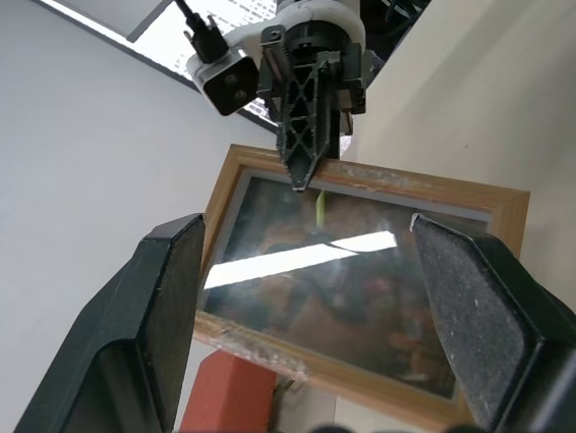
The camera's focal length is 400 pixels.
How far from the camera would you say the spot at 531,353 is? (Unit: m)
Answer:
0.062
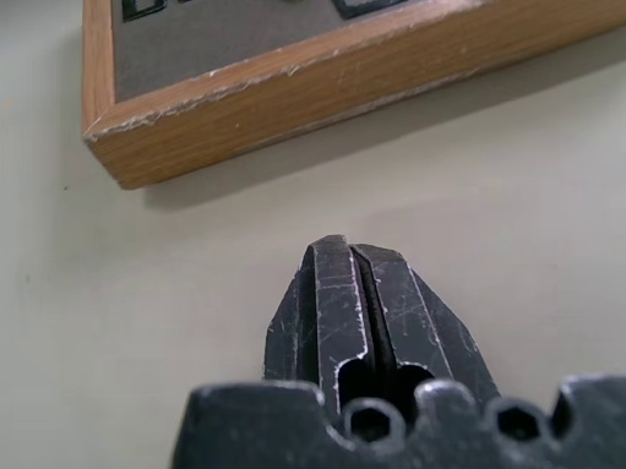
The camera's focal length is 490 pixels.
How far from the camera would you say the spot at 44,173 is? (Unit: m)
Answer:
0.156
